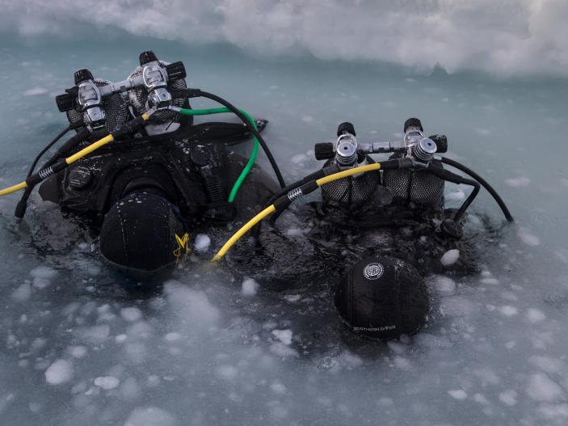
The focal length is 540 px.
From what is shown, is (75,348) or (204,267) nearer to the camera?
(75,348)

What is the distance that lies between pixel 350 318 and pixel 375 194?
93 cm

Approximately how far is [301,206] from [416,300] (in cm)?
116

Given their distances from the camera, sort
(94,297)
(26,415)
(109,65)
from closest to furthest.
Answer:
(26,415) < (94,297) < (109,65)

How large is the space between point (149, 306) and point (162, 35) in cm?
369

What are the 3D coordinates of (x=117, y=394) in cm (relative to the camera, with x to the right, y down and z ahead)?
(-74, 81, 234)

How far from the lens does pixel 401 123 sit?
463 centimetres

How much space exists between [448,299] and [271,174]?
65.9 inches

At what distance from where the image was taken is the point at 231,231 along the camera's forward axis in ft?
10.8

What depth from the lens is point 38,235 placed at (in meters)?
3.27

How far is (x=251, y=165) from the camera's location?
341 centimetres

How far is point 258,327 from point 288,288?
32cm

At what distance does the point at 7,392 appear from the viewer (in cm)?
233

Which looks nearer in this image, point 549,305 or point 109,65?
point 549,305

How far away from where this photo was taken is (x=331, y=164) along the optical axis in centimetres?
328

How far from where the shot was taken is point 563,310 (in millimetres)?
2880

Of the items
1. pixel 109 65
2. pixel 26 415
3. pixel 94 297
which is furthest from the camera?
pixel 109 65

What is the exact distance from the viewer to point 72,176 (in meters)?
3.22

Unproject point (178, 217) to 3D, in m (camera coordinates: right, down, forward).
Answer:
(-0.58, 0.02, 2.97)

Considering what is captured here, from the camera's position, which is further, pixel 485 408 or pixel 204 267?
pixel 204 267

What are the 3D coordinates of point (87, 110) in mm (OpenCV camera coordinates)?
(-1168, -610, 3161)

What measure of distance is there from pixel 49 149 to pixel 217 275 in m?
2.14

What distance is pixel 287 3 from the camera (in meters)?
5.43
